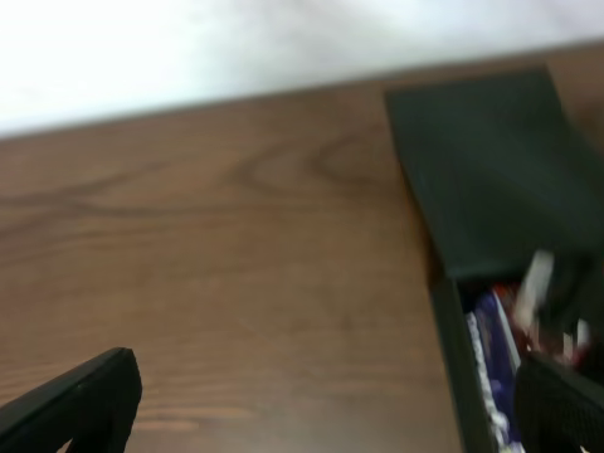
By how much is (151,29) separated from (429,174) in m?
0.33

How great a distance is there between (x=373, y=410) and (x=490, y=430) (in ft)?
0.38

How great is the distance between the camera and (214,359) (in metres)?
0.41

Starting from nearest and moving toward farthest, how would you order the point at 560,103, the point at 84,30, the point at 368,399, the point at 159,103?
the point at 368,399 < the point at 84,30 < the point at 560,103 < the point at 159,103

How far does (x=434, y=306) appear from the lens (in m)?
0.41

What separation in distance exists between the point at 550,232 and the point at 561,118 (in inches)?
7.19

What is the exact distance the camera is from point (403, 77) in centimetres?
49.1

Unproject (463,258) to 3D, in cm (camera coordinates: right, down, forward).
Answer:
(13.9, 2.7, 34.3)

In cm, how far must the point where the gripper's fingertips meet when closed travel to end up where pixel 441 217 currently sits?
31.3

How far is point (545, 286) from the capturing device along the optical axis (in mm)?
230

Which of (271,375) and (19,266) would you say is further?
(19,266)

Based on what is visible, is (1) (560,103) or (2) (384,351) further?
(1) (560,103)

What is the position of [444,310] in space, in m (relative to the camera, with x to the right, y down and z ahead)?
(0.135, 0.079, 0.379)

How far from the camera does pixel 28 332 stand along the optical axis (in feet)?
1.43

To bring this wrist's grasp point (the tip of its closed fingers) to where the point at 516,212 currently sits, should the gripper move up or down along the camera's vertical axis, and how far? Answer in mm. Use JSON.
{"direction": "up", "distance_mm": 47}

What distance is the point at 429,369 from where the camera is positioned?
0.39 metres

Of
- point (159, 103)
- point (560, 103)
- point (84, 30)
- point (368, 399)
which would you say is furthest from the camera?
point (159, 103)

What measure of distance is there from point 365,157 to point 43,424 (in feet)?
1.39

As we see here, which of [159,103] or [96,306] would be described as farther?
[159,103]

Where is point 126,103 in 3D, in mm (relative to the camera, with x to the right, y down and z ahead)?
(-219, -153, 520)

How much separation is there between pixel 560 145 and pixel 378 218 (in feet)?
0.70

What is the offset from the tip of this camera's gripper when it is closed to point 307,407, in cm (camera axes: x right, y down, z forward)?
(0.2, 13.9, 29.5)

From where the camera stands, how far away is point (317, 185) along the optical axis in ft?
1.50

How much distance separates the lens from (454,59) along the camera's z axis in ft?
1.63

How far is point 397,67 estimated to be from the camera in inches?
19.90

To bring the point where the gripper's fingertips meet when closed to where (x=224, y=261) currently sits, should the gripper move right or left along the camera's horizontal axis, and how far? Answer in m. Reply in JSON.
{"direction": "left", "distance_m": 0.086}

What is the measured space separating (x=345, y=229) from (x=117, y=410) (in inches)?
14.23
